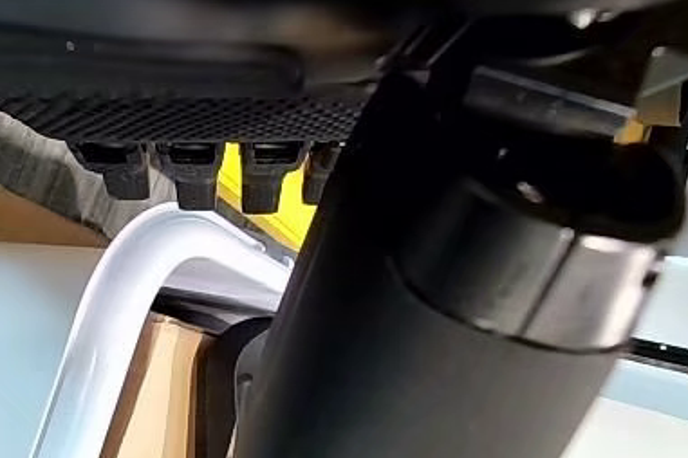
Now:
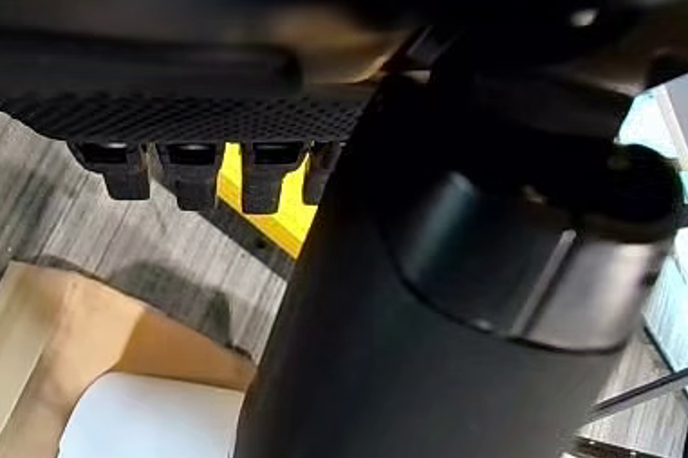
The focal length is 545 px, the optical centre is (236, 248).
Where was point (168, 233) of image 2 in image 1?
out of view
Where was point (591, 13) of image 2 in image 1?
on the gripper
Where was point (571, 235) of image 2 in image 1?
on the gripper
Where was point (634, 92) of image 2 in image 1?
on the gripper
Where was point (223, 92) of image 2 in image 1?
on the gripper
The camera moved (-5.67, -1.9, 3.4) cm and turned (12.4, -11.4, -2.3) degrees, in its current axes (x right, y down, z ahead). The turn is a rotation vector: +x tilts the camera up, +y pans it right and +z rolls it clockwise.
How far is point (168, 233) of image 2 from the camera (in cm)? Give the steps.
In image 1: out of view, so can't triangulate
Depth ≈ 68.5 cm
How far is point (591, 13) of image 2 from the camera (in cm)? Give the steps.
In image 1: it moves with the camera, so can't triangulate
Depth ≈ 4.7 cm
